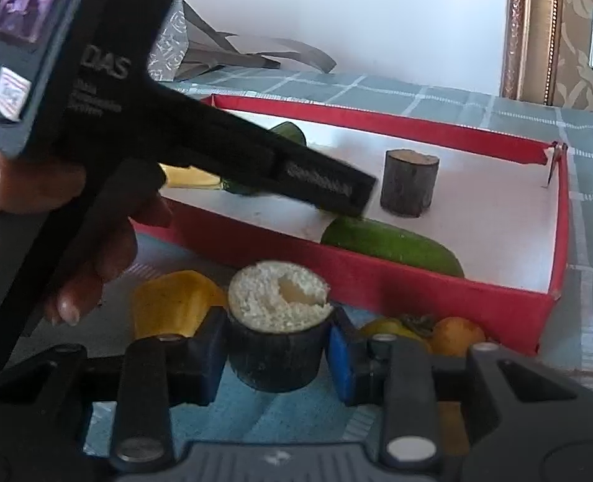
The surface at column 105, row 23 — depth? About 0.105 m
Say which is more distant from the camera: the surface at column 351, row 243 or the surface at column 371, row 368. The surface at column 351, row 243
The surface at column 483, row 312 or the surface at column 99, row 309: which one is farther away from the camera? The surface at column 99, row 309
